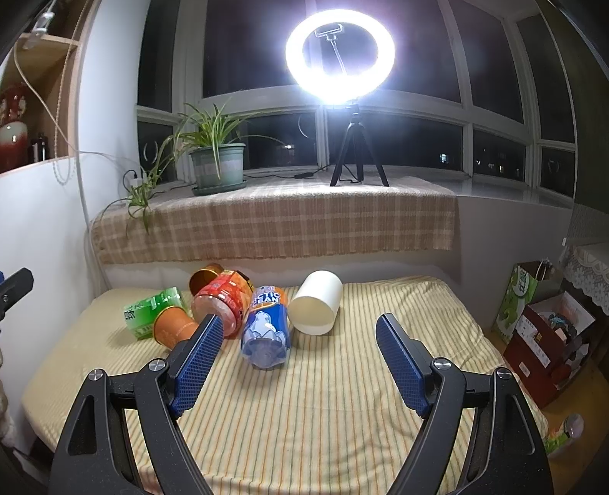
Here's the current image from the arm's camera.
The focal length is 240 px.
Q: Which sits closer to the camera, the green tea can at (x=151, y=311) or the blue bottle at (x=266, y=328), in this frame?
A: The blue bottle
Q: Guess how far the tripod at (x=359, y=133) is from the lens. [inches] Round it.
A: 19 in
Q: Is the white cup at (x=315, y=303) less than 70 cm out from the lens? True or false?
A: True
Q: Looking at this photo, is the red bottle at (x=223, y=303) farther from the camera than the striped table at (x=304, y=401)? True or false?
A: True
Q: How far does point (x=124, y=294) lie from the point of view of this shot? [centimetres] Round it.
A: 46 cm
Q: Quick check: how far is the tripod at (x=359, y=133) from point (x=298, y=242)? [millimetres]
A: 282 mm
